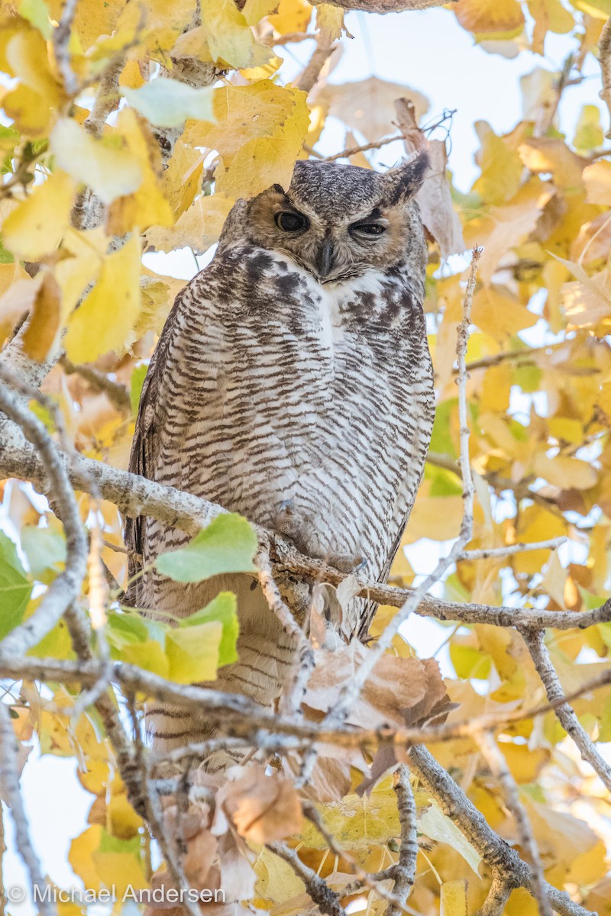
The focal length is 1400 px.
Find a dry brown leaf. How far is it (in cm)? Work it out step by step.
Location: (432, 186)
Endpoints: (401, 98), (454, 253)
Size in pixels = sqrt((454 - 401)**2 + (253 - 98)**2) = 164 px
True size ~ 13.1 cm
Depth = focal length * true size / size in pixels = 1400 * 13.1 / 164 = 111.8 cm
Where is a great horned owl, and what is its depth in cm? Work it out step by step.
Location: (292, 397)
Endpoints: (195, 740), (350, 168)
Size in pixels = sqrt((350 - 195)**2 + (740 - 168)**2) = 593 px
True size ~ 47.8 cm
Depth = focal length * true size / size in pixels = 1400 * 47.8 / 593 = 112.8 cm
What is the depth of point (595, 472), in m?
1.298
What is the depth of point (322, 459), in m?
1.103
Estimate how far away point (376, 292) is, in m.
1.177
